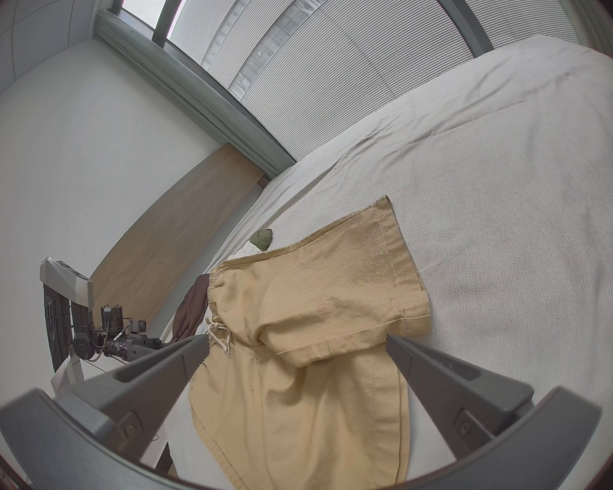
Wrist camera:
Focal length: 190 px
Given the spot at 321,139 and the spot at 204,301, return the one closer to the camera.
the spot at 204,301
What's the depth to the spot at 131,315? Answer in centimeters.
approx. 68.2 cm
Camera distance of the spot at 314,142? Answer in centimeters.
approx. 121.8 cm
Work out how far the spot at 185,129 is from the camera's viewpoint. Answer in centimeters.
approx. 114.2 cm
